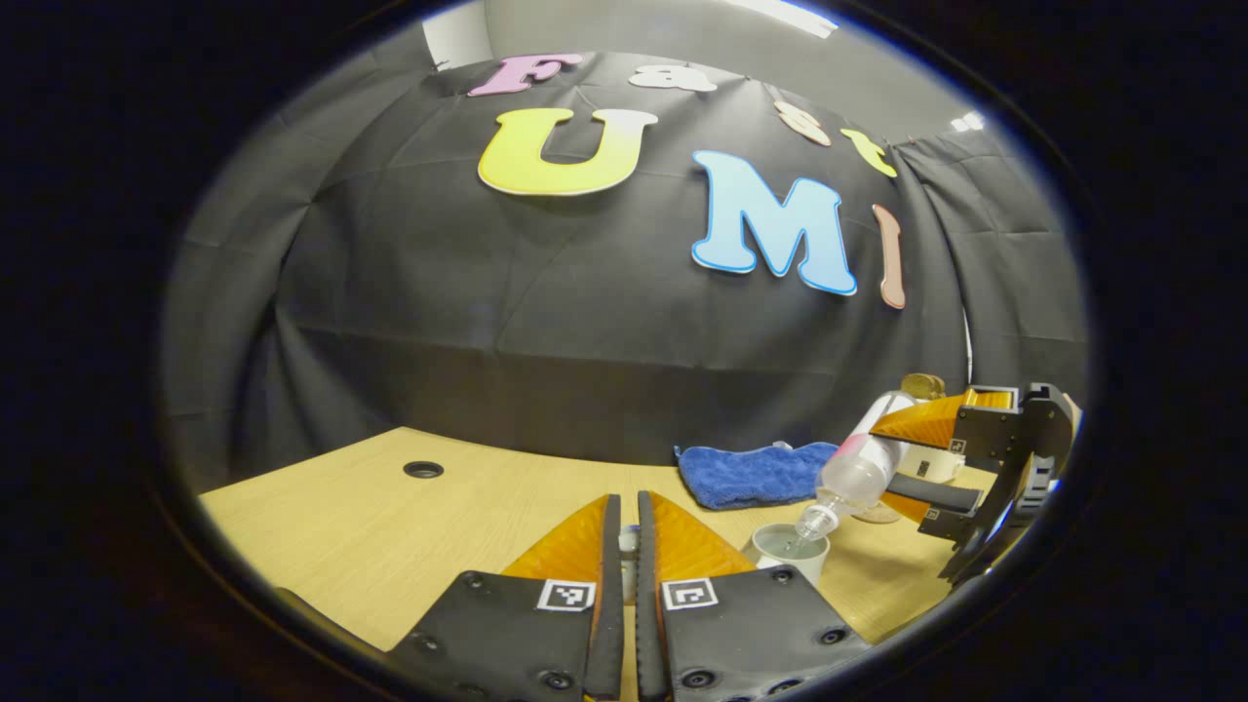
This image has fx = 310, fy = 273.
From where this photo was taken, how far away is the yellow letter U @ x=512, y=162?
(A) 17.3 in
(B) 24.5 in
A
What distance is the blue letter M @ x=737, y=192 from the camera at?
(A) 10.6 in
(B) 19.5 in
B
